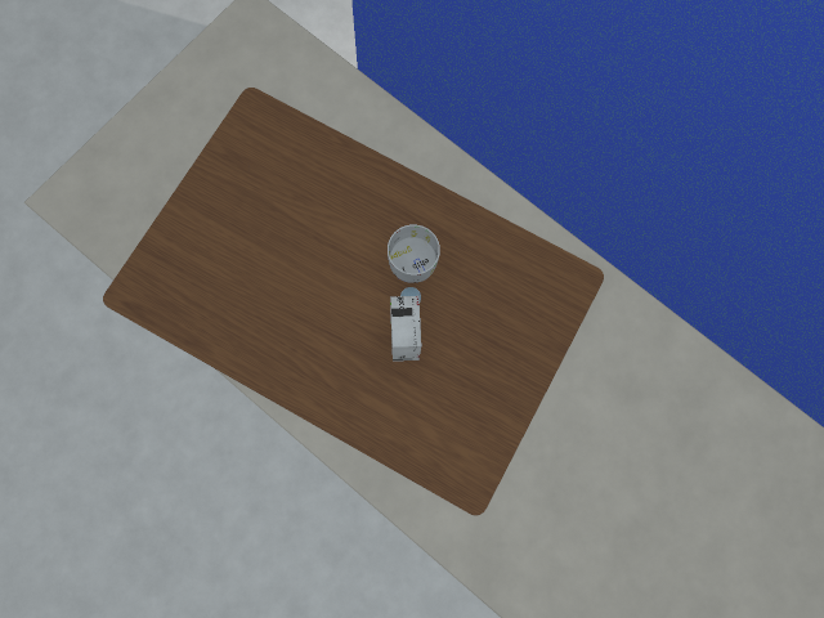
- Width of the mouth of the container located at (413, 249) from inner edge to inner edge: 7.6cm
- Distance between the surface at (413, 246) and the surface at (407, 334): 19.5cm
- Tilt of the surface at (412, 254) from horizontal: 0°
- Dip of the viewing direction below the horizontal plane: 76°
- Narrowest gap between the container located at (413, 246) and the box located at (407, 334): 4.8cm
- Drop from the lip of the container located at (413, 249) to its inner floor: 4.7cm
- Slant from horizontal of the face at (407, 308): 0°
